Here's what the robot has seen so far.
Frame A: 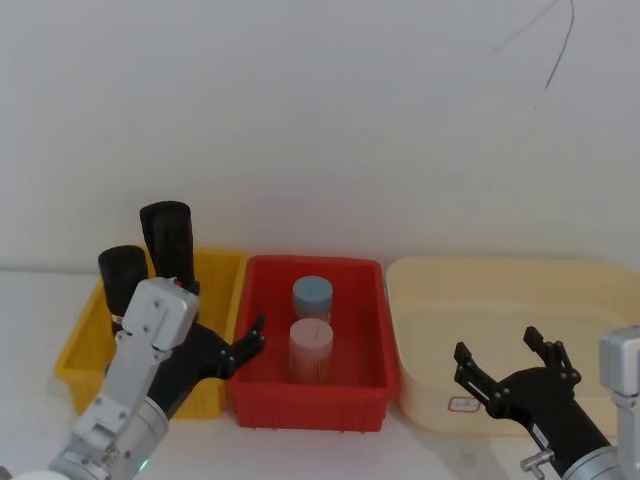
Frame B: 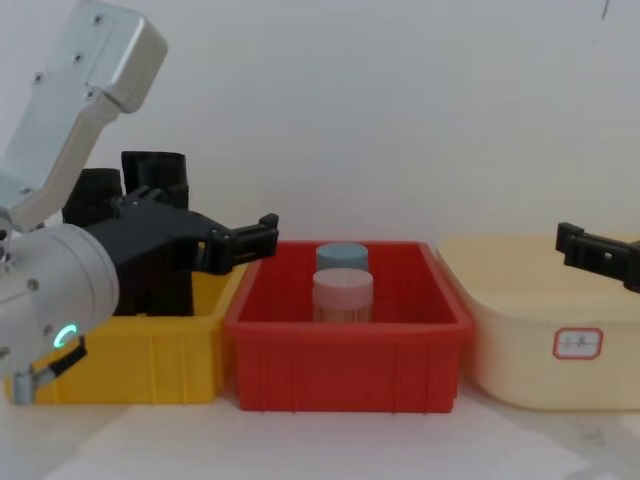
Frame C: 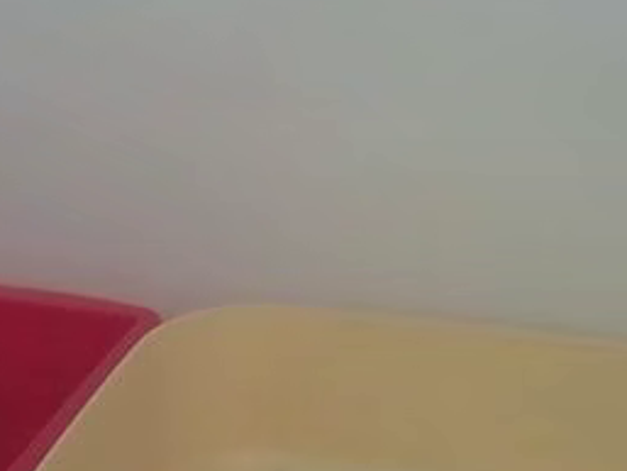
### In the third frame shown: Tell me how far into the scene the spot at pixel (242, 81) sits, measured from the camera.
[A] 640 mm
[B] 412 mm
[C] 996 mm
[B] 412 mm

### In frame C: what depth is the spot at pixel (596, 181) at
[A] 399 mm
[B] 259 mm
[A] 399 mm

